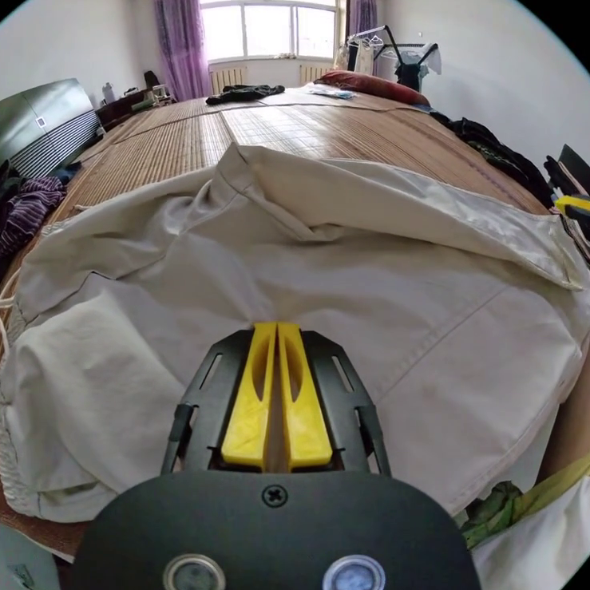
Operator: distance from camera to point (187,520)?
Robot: That's 1.2 in.
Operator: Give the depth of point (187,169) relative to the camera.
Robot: Close to 14.8 in.
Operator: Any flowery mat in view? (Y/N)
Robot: N
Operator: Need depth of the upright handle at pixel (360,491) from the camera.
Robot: I don't see the upright handle anywhere in the frame.
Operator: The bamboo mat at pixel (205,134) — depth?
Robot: That's 20.1 in.
